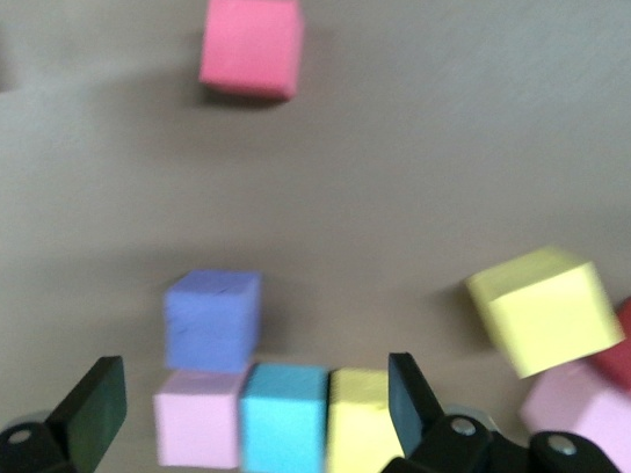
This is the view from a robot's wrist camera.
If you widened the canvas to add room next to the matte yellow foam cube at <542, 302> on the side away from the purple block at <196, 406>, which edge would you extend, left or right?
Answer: Right
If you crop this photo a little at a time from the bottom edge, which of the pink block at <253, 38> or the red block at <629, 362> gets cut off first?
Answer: The red block
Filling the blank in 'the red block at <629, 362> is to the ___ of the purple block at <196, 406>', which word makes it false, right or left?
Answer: Left
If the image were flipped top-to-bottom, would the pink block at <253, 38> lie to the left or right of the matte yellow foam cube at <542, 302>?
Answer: Left
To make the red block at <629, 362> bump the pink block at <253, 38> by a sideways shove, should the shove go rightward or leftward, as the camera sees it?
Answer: Leftward
